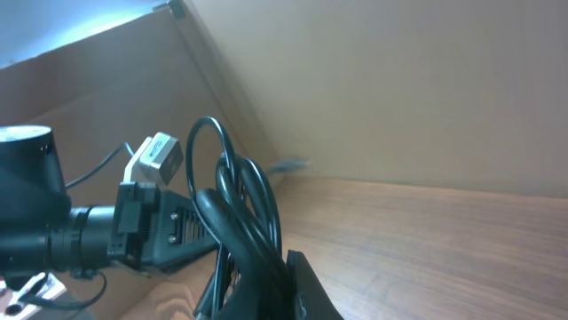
the spot at (335,279)/the spot at (464,52) closer to camera: the spot at (464,52)
closer one (the spot at (157,251), the spot at (449,49)): the spot at (157,251)
measured depth of the spot at (331,20): 64.2 cm
nearer the camera, the spot at (517,157) or the spot at (300,221): the spot at (517,157)
